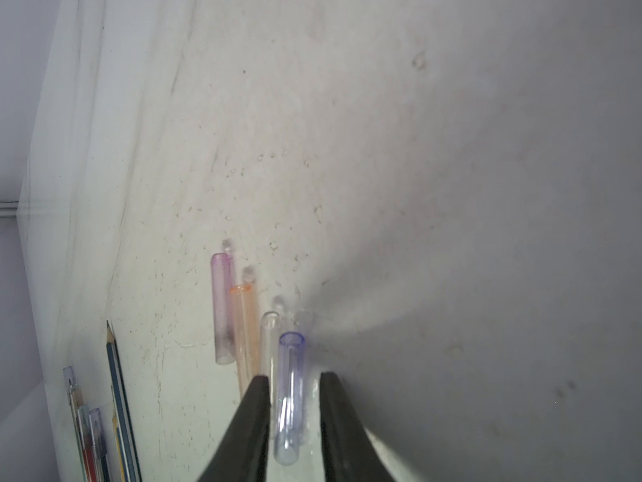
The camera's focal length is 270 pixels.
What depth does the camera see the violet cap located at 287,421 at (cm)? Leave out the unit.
10.7
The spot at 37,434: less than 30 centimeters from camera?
no
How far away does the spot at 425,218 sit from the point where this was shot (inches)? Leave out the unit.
3.0
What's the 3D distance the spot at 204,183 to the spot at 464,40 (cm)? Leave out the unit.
11.3
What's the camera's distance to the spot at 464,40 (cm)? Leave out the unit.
6.8
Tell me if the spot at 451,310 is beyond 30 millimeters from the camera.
yes
